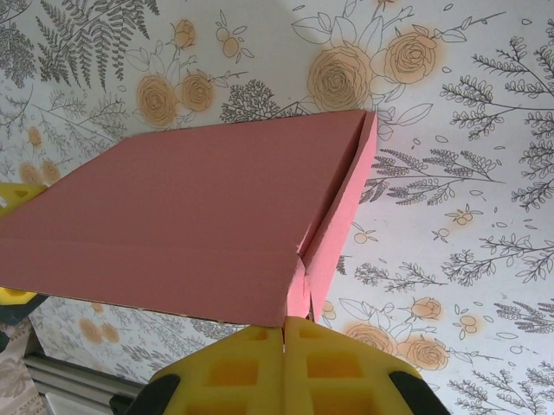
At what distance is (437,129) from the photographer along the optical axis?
0.627 ft

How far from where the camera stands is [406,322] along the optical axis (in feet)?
0.788

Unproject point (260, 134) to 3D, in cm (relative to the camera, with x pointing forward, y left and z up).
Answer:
(20.9, 1.2, 4.5)

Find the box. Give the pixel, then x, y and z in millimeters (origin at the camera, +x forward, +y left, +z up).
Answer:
[190,225], at (135, 35, -7)

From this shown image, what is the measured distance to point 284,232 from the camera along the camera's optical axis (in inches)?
4.68

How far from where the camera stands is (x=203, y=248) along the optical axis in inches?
4.74

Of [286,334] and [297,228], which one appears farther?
[297,228]

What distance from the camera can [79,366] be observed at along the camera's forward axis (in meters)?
0.489

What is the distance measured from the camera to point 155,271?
4.55 inches

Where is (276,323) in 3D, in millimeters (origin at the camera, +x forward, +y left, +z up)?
(86, 1, -30)

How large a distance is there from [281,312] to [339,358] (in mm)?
23

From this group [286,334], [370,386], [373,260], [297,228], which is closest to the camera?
[370,386]

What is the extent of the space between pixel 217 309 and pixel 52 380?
0.617m

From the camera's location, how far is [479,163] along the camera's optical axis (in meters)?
0.188

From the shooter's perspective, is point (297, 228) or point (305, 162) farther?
point (305, 162)

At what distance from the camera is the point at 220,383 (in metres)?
0.072

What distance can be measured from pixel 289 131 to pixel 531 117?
0.416 feet

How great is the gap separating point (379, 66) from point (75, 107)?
270 mm
